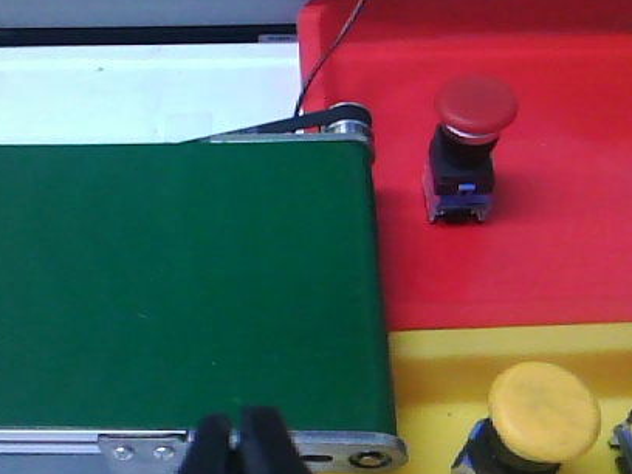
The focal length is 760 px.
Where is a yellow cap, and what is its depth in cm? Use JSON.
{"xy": [544, 412], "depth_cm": 26.6}
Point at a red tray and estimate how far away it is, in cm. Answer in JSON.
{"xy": [611, 223], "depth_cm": 40.5}
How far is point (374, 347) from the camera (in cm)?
29.7
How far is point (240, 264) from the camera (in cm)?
32.4
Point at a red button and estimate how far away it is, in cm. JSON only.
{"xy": [476, 104], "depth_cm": 35.8}
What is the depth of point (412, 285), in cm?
39.0
